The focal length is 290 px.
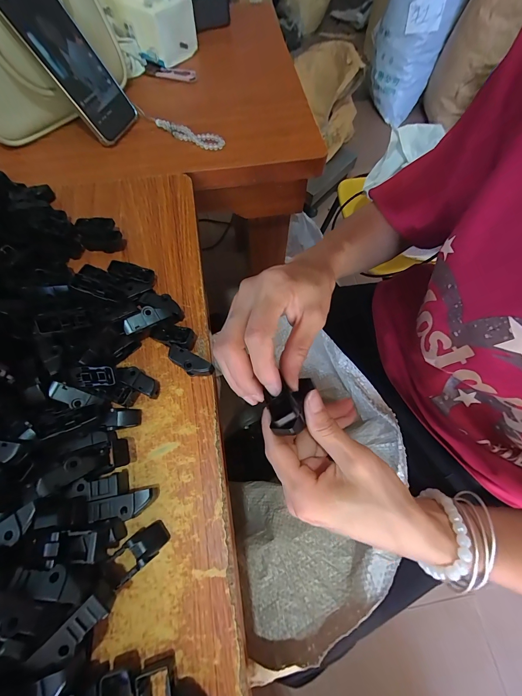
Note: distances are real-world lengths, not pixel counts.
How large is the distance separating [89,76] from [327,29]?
1.91 m

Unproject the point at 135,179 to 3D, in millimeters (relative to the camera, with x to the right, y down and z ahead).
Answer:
(-170, -230, 402)

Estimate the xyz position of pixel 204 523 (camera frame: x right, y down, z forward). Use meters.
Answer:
(-0.047, 0.146, 0.245)

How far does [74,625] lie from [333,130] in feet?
4.44

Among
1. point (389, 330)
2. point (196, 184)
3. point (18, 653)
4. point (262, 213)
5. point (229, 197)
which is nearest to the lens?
point (18, 653)

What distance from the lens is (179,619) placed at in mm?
221

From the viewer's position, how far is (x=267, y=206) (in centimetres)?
50.4

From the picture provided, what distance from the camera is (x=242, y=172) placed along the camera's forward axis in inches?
16.55

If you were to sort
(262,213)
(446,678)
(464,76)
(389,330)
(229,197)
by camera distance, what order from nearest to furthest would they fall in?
(389,330)
(229,197)
(262,213)
(446,678)
(464,76)

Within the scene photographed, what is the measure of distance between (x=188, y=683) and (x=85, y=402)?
8.72 inches

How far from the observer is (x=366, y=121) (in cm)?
132.6

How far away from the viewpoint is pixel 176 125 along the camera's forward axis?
1.393 feet

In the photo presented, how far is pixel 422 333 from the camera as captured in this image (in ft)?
0.91

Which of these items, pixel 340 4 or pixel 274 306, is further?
pixel 340 4

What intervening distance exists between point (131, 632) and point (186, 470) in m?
0.12

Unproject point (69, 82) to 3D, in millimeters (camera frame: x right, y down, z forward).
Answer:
(-240, -332, 370)

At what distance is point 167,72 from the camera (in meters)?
0.50

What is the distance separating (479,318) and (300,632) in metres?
0.33

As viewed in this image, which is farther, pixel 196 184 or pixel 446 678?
pixel 446 678

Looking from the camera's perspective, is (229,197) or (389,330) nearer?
(389,330)

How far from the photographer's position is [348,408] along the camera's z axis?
23.1 centimetres

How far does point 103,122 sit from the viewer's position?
0.41m

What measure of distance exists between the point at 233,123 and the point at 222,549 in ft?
1.78
